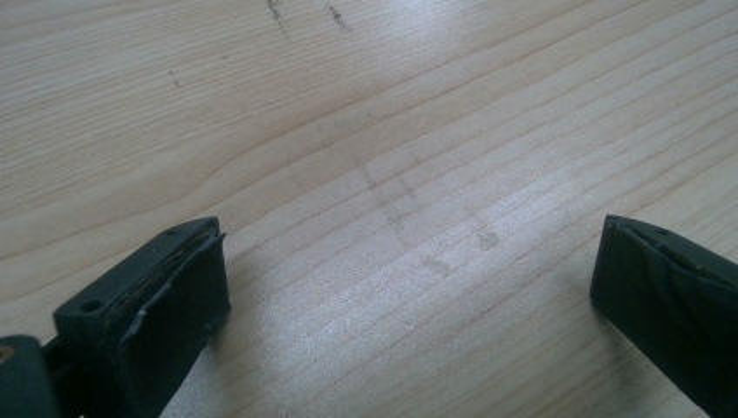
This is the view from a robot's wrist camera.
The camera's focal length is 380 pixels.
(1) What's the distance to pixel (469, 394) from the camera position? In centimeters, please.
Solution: about 8.8 centimeters
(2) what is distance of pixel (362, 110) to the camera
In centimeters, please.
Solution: about 12.5 centimeters
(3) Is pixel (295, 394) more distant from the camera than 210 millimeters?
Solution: no
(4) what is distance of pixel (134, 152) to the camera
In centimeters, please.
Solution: about 11.8 centimeters
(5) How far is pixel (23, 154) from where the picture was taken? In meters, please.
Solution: about 0.118 meters
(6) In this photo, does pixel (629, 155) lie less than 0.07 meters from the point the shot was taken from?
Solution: no
